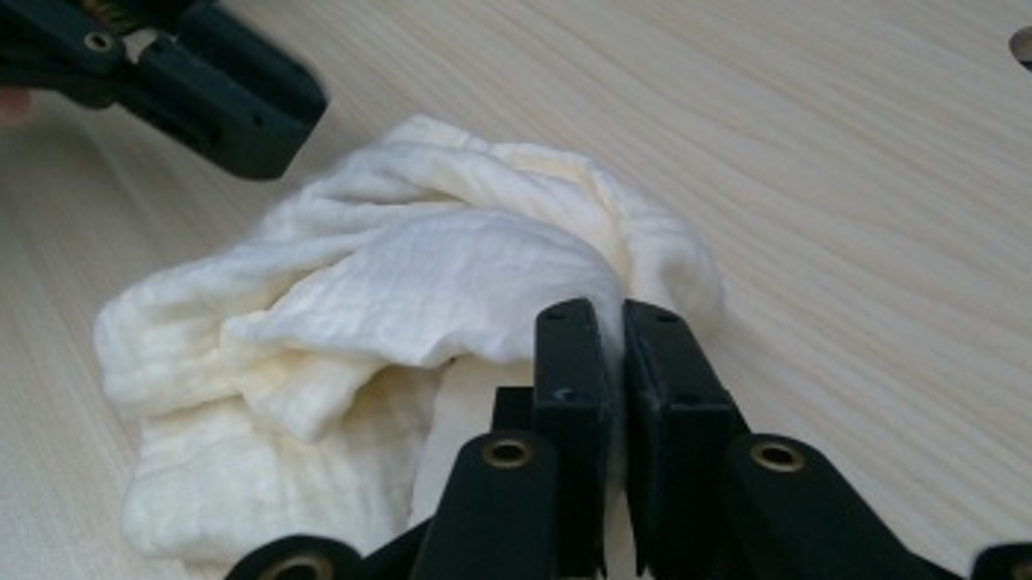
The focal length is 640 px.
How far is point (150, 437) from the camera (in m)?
0.161
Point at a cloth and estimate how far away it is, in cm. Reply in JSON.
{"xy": [312, 355], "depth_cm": 14.4}
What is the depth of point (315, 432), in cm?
14.1
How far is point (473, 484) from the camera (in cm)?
6.4
